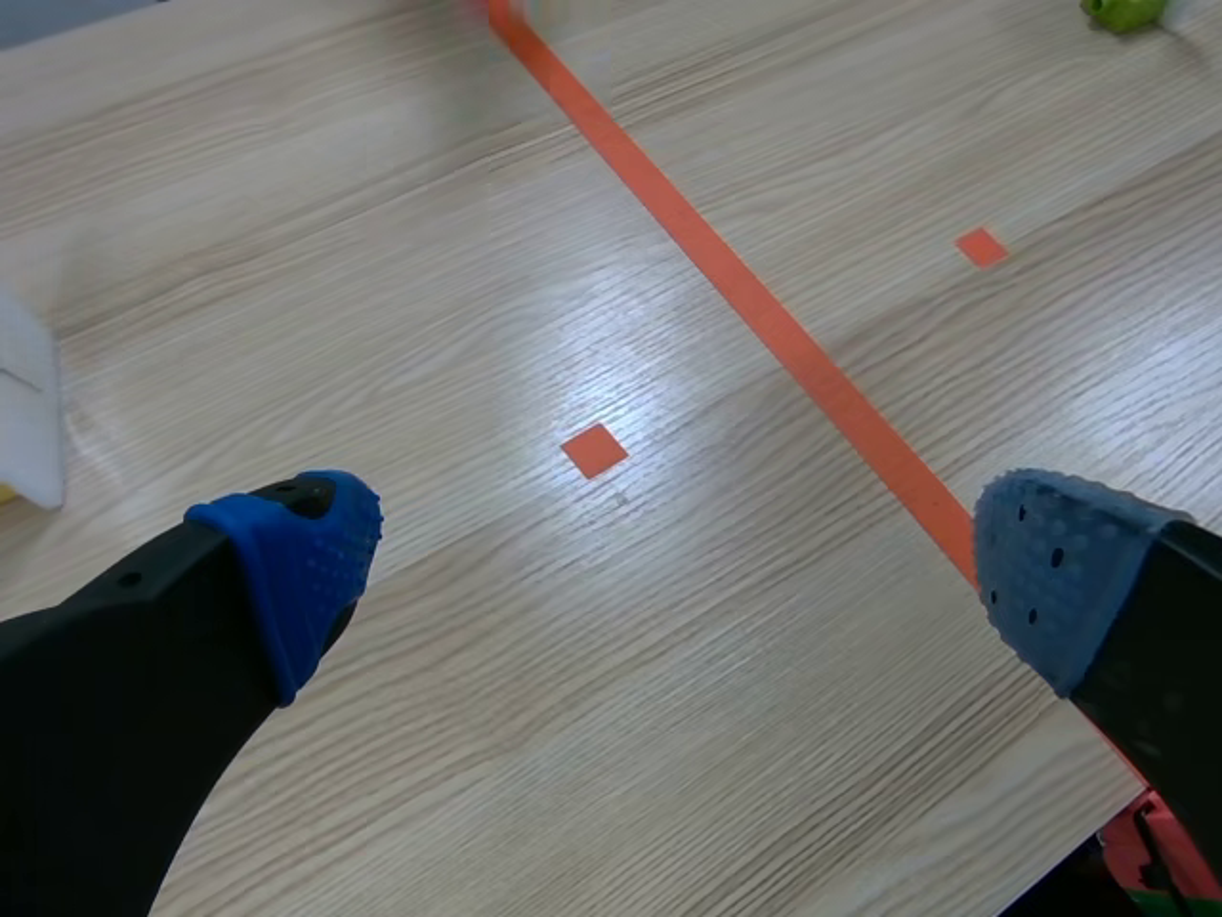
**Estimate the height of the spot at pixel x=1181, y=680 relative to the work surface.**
18.8 centimeters

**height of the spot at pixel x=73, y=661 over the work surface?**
20.4 centimeters

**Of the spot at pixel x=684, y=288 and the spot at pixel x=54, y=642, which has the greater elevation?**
the spot at pixel x=54, y=642

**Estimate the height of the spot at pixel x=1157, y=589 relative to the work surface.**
19.1 centimeters

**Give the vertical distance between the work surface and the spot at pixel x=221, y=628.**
18.8 centimeters

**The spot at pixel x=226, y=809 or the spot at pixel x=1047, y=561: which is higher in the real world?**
the spot at pixel x=1047, y=561

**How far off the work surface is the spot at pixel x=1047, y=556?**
17.8 centimeters

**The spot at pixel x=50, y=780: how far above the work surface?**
20.1 centimeters

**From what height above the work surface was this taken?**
27.0 centimeters

